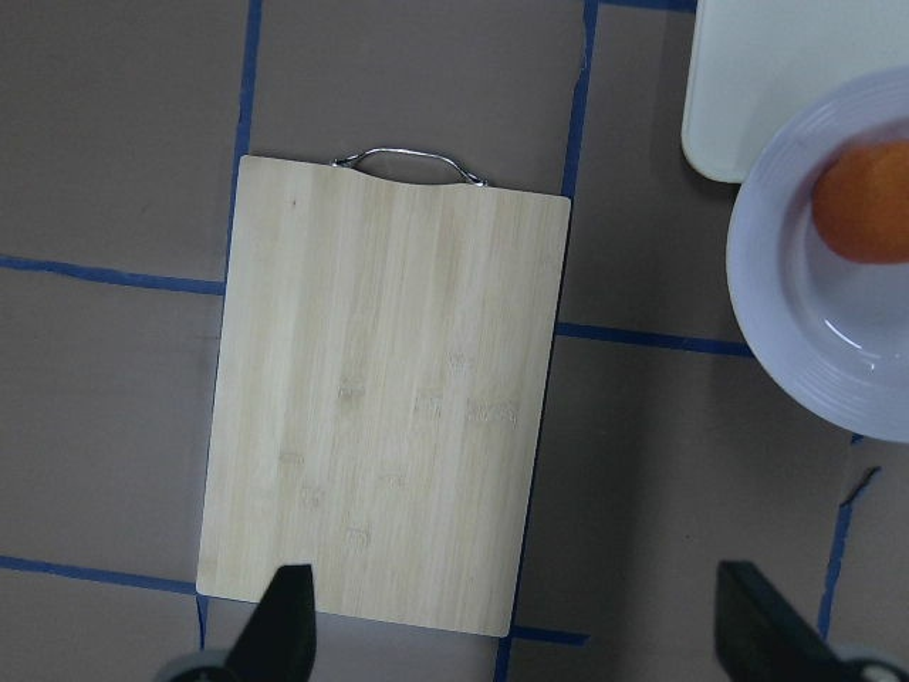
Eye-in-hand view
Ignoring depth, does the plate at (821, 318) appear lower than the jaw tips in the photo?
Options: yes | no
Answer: no
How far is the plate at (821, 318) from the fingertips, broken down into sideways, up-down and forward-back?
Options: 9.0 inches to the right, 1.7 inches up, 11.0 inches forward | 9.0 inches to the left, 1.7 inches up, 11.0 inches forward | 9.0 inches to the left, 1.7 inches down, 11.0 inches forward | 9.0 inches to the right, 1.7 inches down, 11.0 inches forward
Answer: 9.0 inches to the right, 1.7 inches up, 11.0 inches forward
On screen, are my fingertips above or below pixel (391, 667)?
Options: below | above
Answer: above
